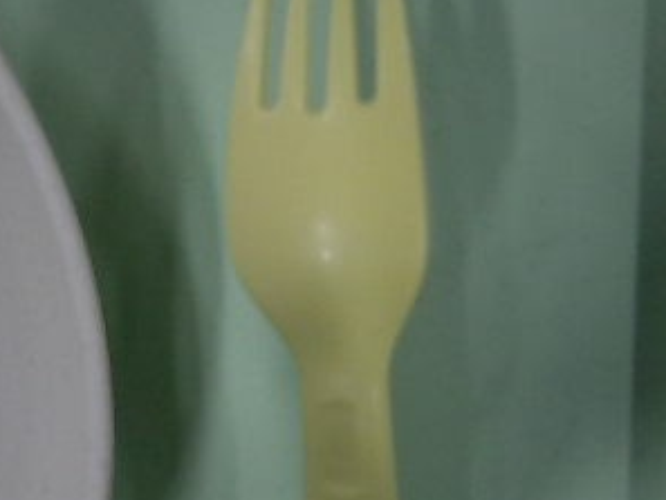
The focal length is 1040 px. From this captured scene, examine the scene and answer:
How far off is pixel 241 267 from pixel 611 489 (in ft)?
0.24

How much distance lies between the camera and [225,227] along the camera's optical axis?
156 mm

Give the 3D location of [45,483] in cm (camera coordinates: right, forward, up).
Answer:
(-4.4, 15.8, -3.6)

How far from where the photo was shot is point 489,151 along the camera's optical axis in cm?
16.6

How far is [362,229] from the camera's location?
0.500 feet

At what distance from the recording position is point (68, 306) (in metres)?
0.14

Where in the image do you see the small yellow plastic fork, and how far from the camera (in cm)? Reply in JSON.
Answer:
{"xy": [333, 243], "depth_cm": 15.2}

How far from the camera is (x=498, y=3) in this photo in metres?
0.16

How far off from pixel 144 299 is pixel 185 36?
0.04 meters

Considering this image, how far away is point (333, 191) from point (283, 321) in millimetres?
21

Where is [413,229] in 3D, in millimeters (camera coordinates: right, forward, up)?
(12, 153, 3)

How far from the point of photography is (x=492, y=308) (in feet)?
0.56

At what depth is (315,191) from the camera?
0.502ft

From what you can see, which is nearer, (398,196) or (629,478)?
(398,196)

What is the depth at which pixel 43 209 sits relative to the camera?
0.14 m
